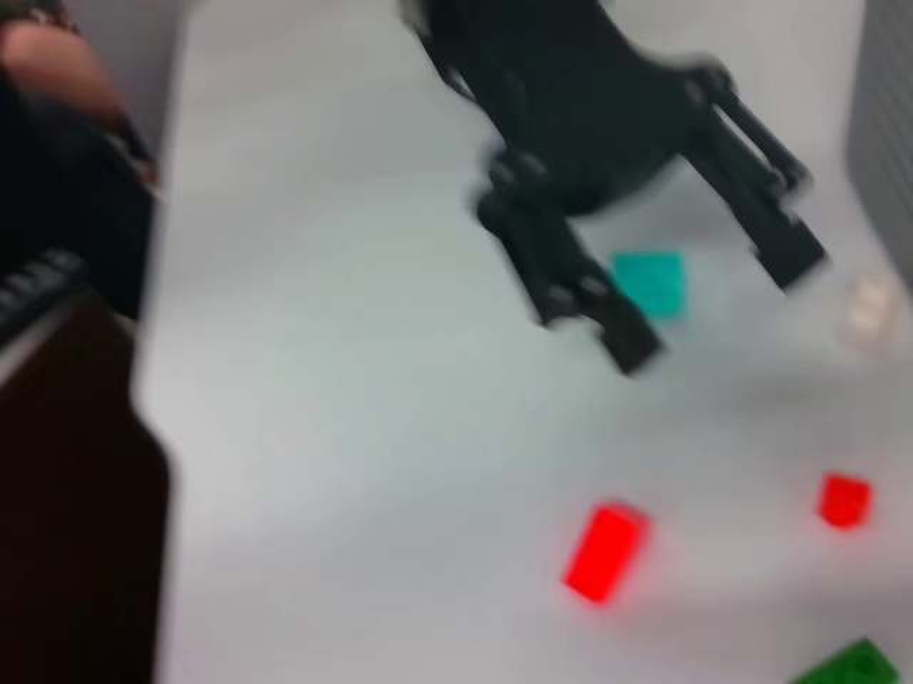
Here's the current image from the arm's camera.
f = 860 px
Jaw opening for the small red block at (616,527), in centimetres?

The real width of the small red block at (616,527) is roughly 1.8 centimeters.

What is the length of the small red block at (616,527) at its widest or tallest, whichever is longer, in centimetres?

The actual length of the small red block at (616,527) is close to 3.6 centimeters.

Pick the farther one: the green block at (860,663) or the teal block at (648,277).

Between the teal block at (648,277) and the green block at (860,663), the one that lies farther from the camera is the teal block.

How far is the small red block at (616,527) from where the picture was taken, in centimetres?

The camera is separated from the small red block at (616,527) by 30.5 centimeters.

